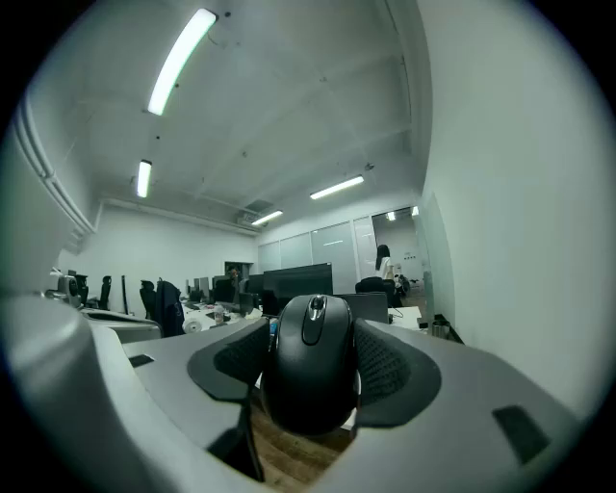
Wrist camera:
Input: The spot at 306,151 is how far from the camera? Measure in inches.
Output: approximately 124.3 inches
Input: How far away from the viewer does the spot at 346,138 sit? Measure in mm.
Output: approximately 2813 millimeters
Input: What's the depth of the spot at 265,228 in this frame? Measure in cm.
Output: approximately 576.5 centimeters
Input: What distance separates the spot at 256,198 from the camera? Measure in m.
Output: approximately 4.473 meters
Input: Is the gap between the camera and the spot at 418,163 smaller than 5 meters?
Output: yes
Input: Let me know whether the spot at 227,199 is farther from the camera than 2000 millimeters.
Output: yes
